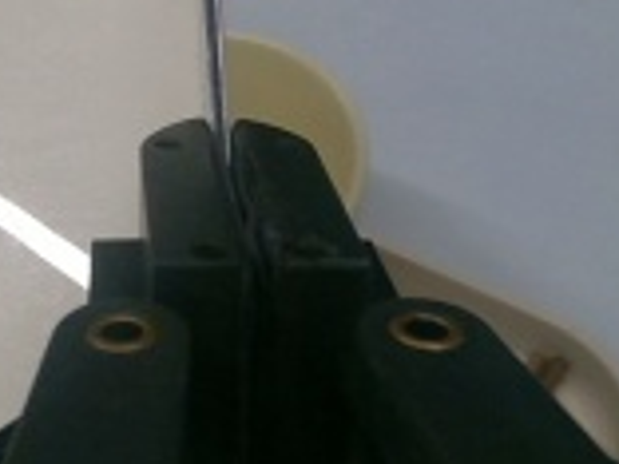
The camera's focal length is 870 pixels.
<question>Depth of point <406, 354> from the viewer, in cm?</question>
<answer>The depth is 7.1 centimeters.</answer>
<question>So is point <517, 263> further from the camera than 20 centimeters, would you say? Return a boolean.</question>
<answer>True</answer>
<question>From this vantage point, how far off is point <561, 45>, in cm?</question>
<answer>That's 34.4 centimeters.</answer>
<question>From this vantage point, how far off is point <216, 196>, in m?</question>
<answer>0.089 meters.</answer>
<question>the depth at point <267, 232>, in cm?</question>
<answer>Maybe 8.4 centimeters.</answer>
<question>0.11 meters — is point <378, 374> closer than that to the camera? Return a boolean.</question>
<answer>True</answer>
